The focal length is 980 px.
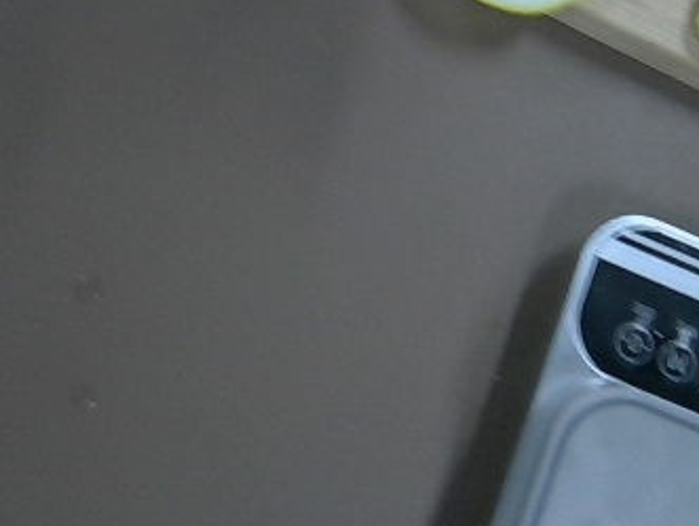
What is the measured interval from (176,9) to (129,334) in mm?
112

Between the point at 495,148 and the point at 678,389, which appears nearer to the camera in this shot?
the point at 678,389

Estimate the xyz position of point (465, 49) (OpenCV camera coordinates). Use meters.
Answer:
(0.041, -0.075, 0.340)

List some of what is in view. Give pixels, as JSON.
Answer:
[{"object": "silver-grey rectangular digital scale", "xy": [676, 520]}]

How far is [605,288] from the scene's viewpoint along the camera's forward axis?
316mm

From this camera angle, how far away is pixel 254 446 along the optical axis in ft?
1.090

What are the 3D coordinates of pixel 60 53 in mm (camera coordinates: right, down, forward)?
(-98, -71, 329)

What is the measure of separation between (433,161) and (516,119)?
1.28 inches

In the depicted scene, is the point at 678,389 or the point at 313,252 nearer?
the point at 678,389

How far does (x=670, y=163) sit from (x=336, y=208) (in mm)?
117

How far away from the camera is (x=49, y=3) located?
1.081ft

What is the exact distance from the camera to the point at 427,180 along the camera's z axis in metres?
0.342

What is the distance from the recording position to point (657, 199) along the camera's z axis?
0.342 m

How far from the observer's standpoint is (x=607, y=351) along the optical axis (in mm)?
314

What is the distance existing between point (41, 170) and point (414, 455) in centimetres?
15.7

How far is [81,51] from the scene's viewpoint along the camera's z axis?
33.0cm

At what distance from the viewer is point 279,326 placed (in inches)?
13.23
